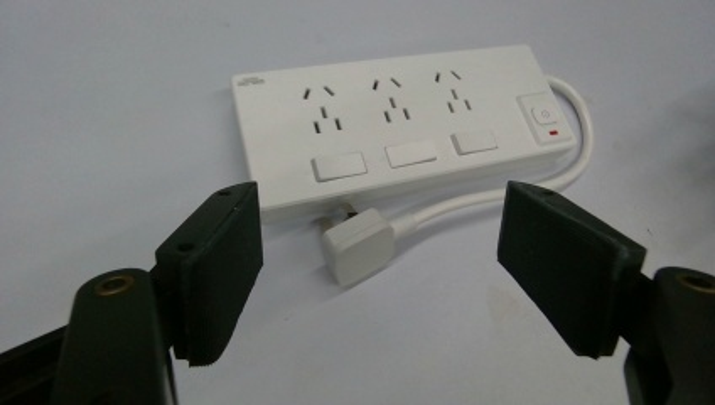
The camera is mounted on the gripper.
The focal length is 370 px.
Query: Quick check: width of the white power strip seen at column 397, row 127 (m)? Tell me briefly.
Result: Close to 0.087 meters.
